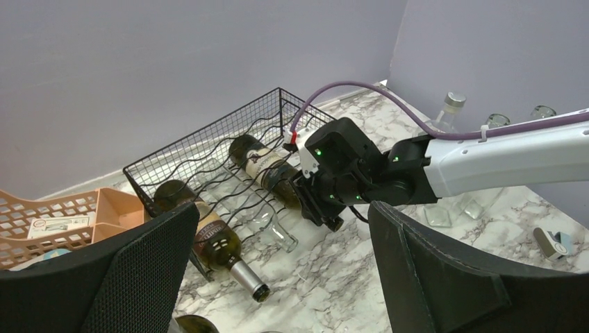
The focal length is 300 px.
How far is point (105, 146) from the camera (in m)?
0.643
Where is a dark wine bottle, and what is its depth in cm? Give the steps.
Position in the image: (267, 166)
Endpoints: (259, 183), (281, 157)
Apparent size = sqrt((281 - 259)^2 + (183 - 157)^2) = 34 px
Physical size: about 7.0 cm
Depth = focal length * physical size / apparent size = 300 * 7.0 / 34 = 61.8 cm
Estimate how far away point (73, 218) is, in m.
0.549
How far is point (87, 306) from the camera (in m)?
0.070
